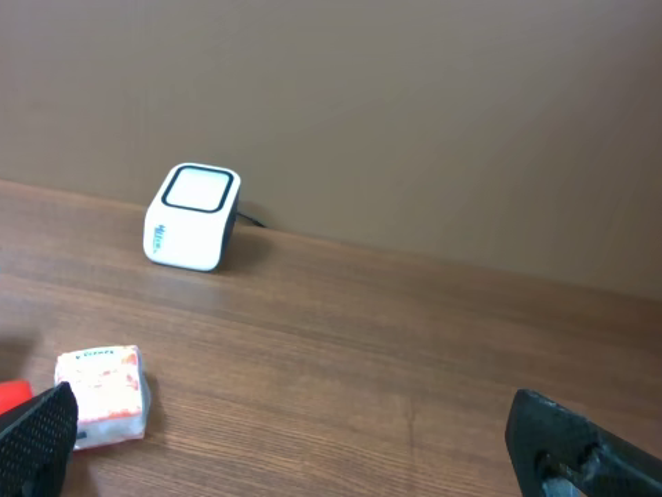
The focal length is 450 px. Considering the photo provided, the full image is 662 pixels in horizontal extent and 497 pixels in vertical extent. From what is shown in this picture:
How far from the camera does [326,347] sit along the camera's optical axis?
0.422 metres

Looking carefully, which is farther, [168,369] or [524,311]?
[524,311]

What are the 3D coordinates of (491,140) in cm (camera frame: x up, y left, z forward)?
(13.6, -20.0, 57.8)

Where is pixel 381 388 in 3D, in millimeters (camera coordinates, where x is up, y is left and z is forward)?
(-119, -42, 385)

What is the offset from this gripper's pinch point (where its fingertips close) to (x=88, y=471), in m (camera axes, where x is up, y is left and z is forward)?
(-0.103, 0.140, 0.168)

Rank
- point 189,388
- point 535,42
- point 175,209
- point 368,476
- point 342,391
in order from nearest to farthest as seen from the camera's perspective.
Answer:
point 368,476, point 189,388, point 342,391, point 175,209, point 535,42

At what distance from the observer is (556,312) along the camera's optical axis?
0.569m

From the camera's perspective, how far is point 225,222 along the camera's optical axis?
495 millimetres

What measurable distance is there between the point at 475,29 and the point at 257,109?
27.5 centimetres

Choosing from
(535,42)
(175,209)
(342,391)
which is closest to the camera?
(342,391)

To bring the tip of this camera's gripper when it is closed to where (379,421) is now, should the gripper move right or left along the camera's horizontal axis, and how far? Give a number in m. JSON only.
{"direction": "right", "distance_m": 0.046}

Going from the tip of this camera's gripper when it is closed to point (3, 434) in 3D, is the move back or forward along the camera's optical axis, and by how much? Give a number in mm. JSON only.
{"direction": "back", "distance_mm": 27}

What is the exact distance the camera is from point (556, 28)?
1.711 feet

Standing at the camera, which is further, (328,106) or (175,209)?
(328,106)

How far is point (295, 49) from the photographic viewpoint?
0.543 metres

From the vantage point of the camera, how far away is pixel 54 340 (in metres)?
0.357

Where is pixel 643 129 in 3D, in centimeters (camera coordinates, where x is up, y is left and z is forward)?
(14.2, -37.1, 56.3)

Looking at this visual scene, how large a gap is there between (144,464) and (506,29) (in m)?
0.559

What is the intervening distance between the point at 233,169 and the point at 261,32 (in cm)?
17.8

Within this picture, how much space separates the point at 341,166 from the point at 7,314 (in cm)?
41.4

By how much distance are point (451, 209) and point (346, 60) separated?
0.782ft

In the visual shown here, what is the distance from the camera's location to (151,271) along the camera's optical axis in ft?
1.583

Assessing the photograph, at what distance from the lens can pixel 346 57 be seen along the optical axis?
1.787ft

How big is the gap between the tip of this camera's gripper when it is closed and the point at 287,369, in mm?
298

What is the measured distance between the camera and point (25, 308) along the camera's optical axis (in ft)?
1.267

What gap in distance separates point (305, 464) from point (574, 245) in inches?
19.70
